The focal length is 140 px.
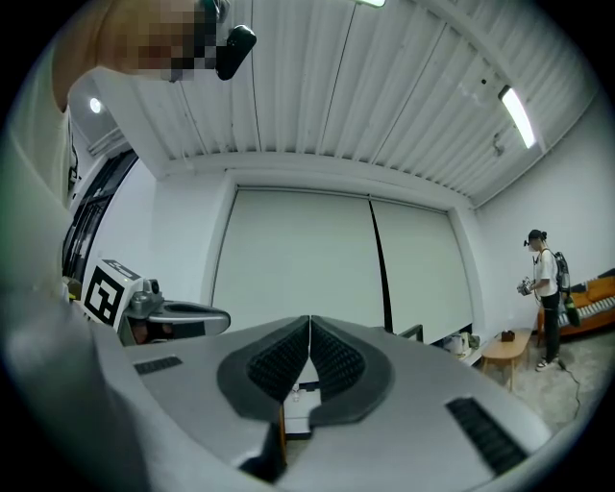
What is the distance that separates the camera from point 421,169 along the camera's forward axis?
178.8 centimetres

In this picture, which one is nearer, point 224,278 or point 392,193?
point 224,278

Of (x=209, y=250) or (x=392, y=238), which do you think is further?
(x=392, y=238)

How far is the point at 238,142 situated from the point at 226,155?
0.826ft

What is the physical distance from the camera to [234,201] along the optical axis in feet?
5.431

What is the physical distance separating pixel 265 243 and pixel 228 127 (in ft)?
4.719

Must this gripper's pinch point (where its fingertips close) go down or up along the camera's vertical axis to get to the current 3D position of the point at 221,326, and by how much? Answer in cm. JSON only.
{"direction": "down", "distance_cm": 6.5}

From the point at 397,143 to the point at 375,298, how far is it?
1.920 meters

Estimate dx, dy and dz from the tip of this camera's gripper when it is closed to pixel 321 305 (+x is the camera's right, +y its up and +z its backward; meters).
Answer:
(0.122, -0.532, -1.265)

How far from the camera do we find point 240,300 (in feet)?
4.179

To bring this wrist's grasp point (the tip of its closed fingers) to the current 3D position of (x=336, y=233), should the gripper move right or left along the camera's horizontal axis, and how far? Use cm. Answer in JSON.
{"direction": "right", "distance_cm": 32.5}

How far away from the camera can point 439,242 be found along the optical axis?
189.8cm

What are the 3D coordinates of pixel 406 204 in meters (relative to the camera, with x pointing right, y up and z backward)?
(1.546, 0.661, -2.022)

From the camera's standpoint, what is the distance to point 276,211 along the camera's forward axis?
1.675 m

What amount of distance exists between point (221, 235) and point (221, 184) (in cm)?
63.9

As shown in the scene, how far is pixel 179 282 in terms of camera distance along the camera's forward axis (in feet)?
3.603

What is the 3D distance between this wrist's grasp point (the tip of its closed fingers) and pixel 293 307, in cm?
134.2

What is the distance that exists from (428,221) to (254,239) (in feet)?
8.657

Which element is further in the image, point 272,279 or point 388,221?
point 388,221

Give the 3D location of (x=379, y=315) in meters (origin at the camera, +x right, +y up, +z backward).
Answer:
(0.752, -0.760, -1.406)

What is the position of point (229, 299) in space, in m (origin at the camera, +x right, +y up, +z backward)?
(-0.778, -0.519, -1.258)

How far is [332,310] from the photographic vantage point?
4.481 feet

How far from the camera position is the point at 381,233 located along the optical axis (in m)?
1.761

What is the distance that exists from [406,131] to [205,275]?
2694 mm

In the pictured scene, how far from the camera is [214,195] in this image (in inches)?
58.06
